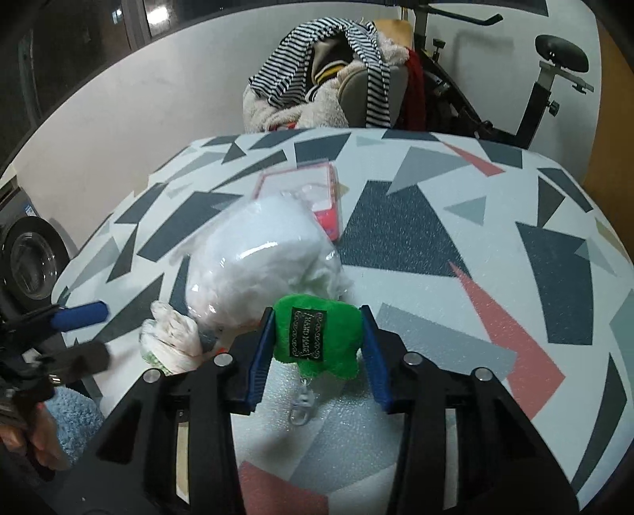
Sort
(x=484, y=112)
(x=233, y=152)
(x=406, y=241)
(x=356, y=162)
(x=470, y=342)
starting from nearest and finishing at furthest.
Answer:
1. (x=470, y=342)
2. (x=406, y=241)
3. (x=356, y=162)
4. (x=233, y=152)
5. (x=484, y=112)

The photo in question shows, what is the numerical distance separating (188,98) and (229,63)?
0.238 meters

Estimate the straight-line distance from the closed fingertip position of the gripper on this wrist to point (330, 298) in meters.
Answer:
0.023

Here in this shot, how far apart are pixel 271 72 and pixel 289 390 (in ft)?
3.166

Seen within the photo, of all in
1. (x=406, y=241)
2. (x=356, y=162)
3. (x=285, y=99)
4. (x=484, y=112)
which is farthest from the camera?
(x=484, y=112)

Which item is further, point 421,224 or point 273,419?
point 421,224

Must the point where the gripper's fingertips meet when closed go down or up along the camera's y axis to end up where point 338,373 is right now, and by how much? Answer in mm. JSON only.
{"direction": "down", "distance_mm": 21}

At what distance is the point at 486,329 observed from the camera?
0.439ft

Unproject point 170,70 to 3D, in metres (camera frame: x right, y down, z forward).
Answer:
(-0.623, -0.781, 0.668)

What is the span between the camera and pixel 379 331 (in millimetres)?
95

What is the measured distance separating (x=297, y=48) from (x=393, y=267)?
832 mm

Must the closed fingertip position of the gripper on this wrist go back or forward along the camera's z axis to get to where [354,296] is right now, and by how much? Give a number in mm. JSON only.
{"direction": "forward", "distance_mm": 47}

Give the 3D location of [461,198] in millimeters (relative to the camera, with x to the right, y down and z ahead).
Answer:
(163, -63, 236)

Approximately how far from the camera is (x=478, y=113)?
33.33 inches

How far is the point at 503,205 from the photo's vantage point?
217mm

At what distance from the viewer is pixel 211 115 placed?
894mm

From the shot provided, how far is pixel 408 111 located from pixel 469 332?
0.818 meters

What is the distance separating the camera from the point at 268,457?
104 millimetres

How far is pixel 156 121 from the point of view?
0.784 meters

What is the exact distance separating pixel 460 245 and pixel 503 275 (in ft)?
0.161

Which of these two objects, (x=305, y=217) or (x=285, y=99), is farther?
(x=285, y=99)

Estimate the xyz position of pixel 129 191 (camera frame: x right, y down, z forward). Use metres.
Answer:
(-0.919, -0.307, 0.902)

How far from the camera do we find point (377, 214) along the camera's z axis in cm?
23.9

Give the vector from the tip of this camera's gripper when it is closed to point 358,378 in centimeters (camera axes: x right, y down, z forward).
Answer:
(2.4, 3.9, 0.4)

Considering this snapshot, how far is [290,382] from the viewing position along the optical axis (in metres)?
0.138

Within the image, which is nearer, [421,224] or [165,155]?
[421,224]

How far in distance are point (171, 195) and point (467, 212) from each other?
17.92 inches
